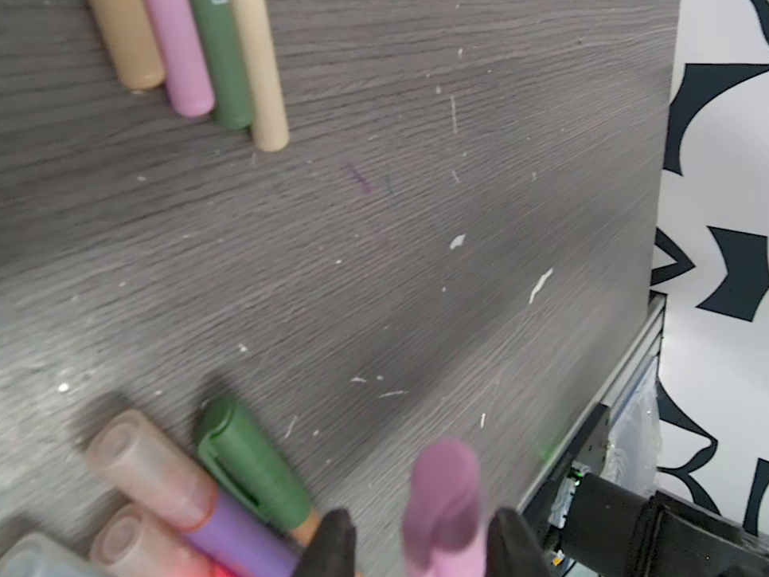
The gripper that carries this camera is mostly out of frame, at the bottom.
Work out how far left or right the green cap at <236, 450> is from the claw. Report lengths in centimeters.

left by 5.3 cm

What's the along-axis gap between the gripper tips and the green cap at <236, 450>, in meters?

0.055 m

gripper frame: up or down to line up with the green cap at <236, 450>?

down

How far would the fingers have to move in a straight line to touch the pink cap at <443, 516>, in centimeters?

0.7 cm

